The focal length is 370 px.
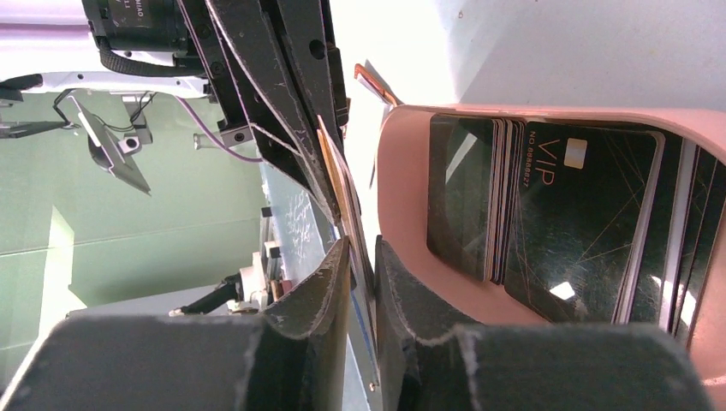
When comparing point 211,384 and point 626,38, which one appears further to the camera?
point 626,38

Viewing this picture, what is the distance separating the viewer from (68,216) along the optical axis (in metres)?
1.51

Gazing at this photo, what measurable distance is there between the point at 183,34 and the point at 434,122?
0.17 m

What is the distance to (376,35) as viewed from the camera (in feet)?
1.02

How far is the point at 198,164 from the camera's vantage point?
1519 millimetres

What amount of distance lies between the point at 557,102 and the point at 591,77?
0.02 m

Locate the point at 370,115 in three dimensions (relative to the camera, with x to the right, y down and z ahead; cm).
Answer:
(0.4, -8.2, 33.6)

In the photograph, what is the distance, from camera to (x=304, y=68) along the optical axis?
0.556 feet

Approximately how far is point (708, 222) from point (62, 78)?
1.642 feet

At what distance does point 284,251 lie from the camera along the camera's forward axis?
2.812 ft

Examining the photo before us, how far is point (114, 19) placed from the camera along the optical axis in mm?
211

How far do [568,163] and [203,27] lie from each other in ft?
0.56

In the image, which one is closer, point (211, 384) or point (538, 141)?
point (211, 384)

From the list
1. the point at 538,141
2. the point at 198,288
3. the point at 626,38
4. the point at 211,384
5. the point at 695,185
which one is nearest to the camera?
the point at 211,384

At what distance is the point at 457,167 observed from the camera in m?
0.21

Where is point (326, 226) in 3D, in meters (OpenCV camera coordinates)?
(-0.053, 0.028, 0.501)

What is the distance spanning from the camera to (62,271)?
66.50 inches

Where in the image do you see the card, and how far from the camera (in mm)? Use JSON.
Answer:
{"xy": [338, 180], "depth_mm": 164}
